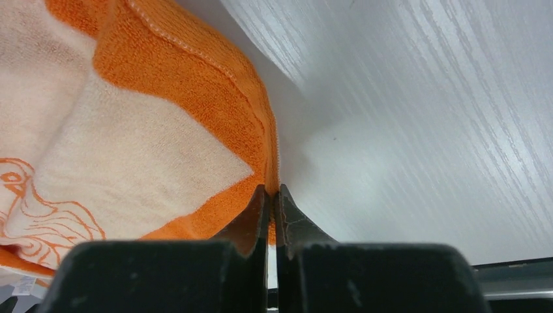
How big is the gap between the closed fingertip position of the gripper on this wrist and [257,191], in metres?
0.021

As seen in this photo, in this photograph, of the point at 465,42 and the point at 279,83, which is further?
the point at 279,83

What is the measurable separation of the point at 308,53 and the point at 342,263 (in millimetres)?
107

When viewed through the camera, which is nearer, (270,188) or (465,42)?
(465,42)

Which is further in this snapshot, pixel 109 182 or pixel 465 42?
pixel 109 182

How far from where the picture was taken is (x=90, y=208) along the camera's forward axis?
0.245 meters

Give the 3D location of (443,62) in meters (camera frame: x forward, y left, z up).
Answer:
(0.111, -0.067, 0.038)

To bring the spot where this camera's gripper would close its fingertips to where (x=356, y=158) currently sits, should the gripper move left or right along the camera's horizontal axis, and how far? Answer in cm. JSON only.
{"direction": "right", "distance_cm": 4.6}

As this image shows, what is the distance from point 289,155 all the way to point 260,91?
0.146 feet

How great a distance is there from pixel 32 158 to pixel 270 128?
0.197 metres

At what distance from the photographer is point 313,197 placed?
0.610 ft

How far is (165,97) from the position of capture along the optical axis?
151mm

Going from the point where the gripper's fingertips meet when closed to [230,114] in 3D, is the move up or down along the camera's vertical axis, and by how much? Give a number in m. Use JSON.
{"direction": "up", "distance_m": 0.040}

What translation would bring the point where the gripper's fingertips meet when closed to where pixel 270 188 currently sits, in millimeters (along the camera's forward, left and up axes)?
(-16, 1, 2)

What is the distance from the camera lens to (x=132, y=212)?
240mm

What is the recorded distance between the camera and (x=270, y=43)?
124mm

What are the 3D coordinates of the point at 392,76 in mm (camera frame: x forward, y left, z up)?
(120, -50, 35)

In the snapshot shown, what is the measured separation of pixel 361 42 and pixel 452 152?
72 millimetres

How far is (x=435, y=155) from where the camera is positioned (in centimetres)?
14.1

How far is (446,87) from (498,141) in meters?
0.039

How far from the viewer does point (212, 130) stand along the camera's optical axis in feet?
0.528

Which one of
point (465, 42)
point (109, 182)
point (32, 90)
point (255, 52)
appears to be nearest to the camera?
point (465, 42)

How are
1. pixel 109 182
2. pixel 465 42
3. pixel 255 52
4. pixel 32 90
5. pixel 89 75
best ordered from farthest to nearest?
pixel 109 182
pixel 32 90
pixel 89 75
pixel 255 52
pixel 465 42

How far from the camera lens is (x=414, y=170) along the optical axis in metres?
0.151

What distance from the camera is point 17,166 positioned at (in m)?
0.226

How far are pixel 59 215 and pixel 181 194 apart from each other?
0.473 feet

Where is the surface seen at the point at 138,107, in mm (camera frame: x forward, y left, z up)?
(159, 77, 29)
